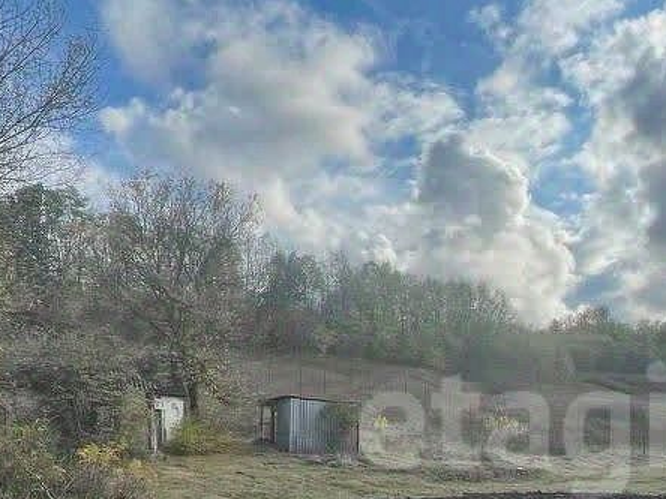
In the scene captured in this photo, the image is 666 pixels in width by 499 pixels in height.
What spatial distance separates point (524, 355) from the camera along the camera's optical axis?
45.1 meters

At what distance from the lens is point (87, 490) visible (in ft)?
40.6

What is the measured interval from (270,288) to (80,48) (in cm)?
3496

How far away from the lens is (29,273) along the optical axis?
113 feet

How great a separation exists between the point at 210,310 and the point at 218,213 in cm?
417

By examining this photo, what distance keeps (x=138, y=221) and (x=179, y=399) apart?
832 cm

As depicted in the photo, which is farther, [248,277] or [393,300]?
[393,300]

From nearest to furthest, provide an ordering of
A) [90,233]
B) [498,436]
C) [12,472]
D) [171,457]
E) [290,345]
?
1. [12,472]
2. [171,457]
3. [498,436]
4. [90,233]
5. [290,345]

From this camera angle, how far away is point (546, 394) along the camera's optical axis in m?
38.8

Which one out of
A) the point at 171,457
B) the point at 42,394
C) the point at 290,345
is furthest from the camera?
the point at 290,345

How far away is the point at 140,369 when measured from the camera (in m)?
24.4

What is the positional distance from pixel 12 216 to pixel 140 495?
459 cm

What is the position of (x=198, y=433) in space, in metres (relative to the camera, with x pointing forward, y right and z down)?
(22.07, -3.05, 4.54)

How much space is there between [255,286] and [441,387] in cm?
882

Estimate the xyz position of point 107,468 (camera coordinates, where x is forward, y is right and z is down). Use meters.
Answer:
(13.13, -3.05, 3.13)

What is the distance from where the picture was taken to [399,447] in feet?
79.1

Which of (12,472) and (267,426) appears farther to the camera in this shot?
(267,426)

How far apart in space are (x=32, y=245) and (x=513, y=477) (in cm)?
2483

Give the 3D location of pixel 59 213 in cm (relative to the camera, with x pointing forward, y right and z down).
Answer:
(3549, -997, -137)

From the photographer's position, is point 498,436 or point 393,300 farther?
point 393,300

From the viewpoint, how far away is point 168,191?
31.1 meters

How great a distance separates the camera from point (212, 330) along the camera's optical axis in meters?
28.6

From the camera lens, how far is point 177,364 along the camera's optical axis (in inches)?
1052
